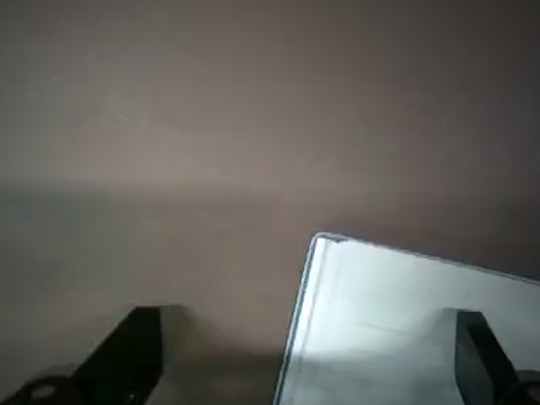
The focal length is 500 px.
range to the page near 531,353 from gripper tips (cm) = 6
